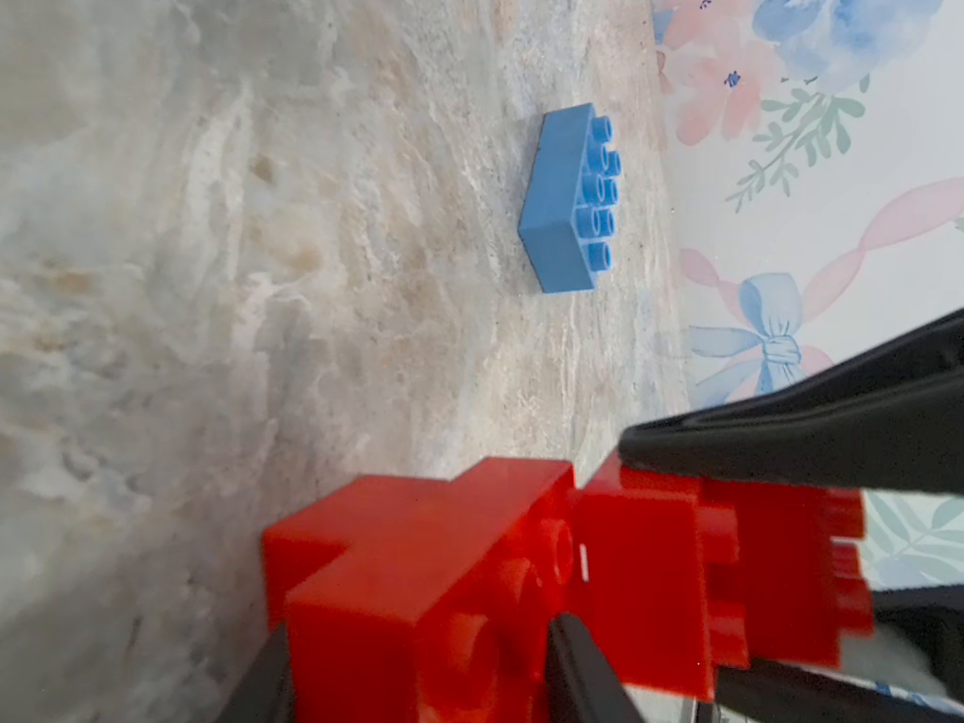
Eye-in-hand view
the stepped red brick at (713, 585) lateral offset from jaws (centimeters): 5 to the right
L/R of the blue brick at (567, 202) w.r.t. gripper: right
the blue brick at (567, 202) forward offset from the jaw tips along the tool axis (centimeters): 14
